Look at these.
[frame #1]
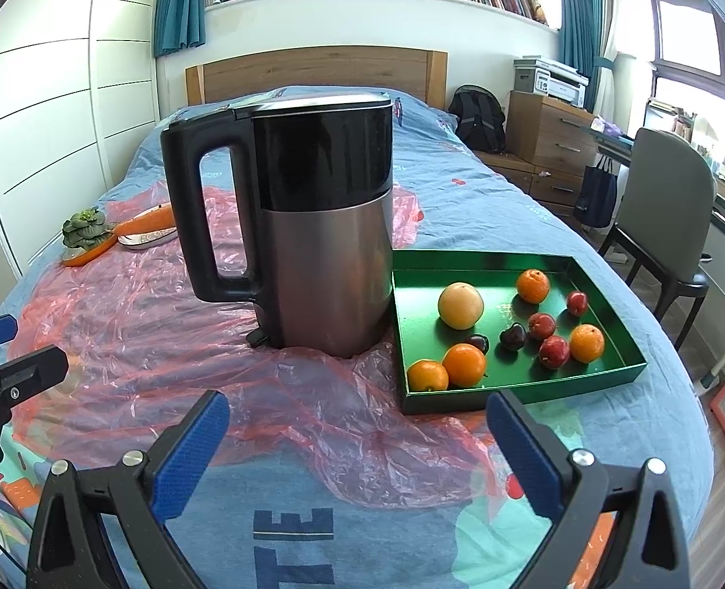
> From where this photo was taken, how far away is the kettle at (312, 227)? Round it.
That's 0.22 meters.
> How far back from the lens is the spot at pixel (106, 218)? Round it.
The camera is 0.57 meters from the spot at pixel (106, 218).
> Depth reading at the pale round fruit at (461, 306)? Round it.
Roughly 0.31 meters from the viewpoint.
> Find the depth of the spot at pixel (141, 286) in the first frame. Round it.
About 0.37 meters from the camera.
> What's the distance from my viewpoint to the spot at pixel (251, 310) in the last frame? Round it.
The spot at pixel (251, 310) in the last frame sits about 0.35 meters away.
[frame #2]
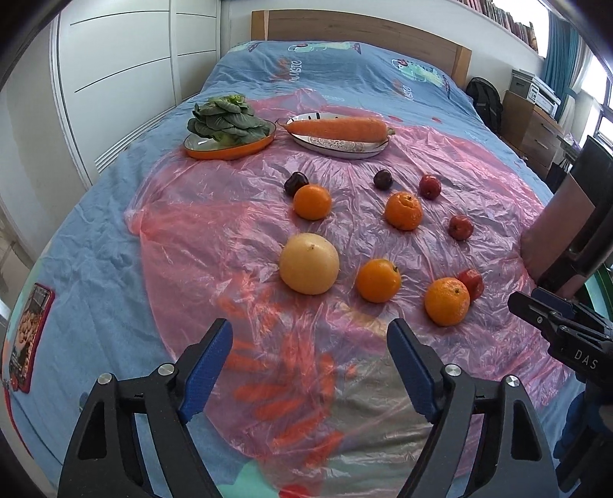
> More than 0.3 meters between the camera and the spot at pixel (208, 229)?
No.
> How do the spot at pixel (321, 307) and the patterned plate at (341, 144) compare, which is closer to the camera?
The spot at pixel (321, 307) is nearer the lens.
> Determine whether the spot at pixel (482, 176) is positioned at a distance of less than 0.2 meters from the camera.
No.
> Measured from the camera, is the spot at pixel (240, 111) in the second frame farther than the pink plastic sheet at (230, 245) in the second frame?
Yes.
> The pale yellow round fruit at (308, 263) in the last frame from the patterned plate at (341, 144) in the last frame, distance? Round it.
Roughly 0.27 meters in a straight line.
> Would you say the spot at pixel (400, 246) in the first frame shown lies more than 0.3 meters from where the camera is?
Yes.
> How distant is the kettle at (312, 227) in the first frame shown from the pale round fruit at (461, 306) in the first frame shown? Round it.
0.17 meters or so.
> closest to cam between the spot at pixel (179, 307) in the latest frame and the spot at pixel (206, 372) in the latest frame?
Closer: the spot at pixel (206, 372) in the latest frame
